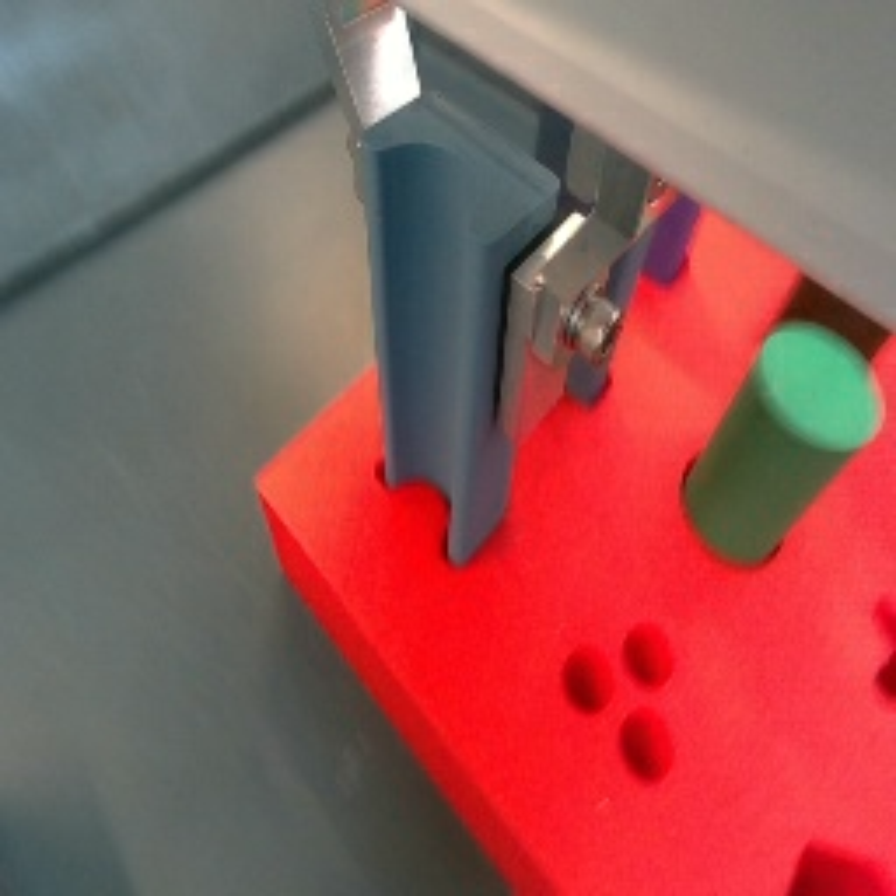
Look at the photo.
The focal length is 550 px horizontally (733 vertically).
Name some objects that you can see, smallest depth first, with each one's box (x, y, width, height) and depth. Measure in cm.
- green cylinder: [682, 322, 204, 242], 14.5 cm
- red foam block: [259, 217, 637, 679], 15.6 cm

